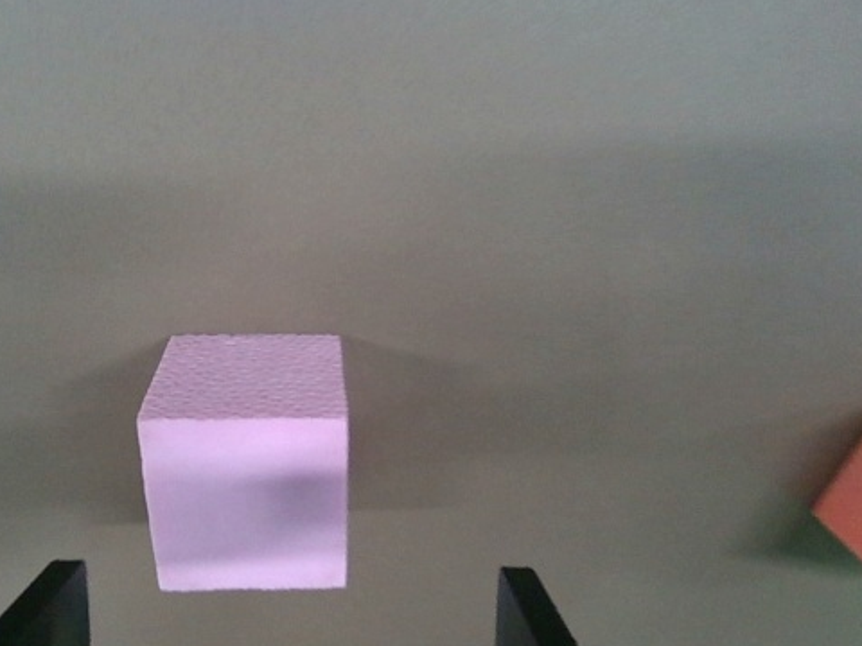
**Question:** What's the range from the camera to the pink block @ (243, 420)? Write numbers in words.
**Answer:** Nineteen centimetres

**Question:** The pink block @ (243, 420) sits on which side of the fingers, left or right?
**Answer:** Left

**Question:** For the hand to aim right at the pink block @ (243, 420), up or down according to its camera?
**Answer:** Up

